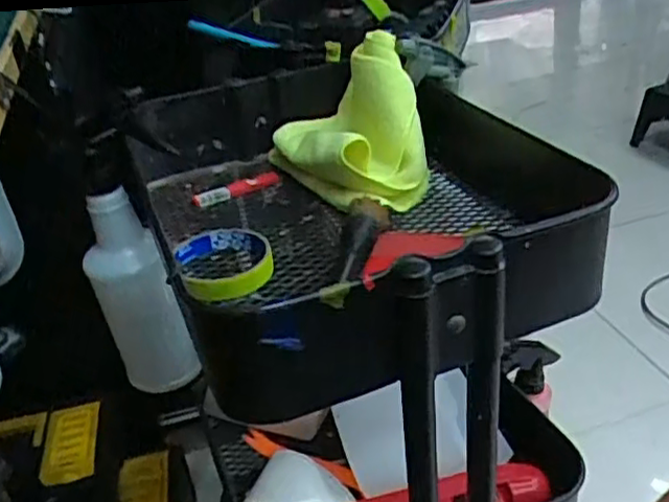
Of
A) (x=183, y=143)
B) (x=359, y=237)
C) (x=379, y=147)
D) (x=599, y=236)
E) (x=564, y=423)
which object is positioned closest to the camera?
(x=599, y=236)

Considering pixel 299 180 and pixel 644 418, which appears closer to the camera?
pixel 299 180

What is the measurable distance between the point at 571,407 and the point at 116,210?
900mm

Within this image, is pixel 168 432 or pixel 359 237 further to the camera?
pixel 168 432

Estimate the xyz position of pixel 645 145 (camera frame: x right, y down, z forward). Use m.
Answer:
(0.911, -0.308, 2.020)

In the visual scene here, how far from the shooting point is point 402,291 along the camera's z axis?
40.6 cm

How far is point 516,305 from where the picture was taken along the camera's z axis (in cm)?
44.6

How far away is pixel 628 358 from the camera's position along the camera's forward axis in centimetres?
130.6

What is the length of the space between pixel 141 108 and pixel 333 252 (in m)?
0.241

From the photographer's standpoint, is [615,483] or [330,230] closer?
[330,230]

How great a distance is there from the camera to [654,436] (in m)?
1.282

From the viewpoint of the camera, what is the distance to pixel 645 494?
49.81 inches

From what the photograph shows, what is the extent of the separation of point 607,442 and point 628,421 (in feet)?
0.186

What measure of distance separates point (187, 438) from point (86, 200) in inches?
27.45

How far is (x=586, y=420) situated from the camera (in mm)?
1241

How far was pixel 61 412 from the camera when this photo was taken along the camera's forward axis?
1067 mm

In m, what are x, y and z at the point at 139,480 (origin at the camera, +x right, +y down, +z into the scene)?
(-0.312, 0.367, 1.134)

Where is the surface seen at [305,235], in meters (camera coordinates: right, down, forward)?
(-0.026, -0.014, 0.626)

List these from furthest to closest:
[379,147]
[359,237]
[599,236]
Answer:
[379,147]
[359,237]
[599,236]

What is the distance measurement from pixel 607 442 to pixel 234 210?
0.903 metres

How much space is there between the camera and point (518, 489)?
0.627 meters

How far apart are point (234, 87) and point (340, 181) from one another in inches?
6.74

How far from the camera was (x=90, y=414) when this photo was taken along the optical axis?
107.7 cm
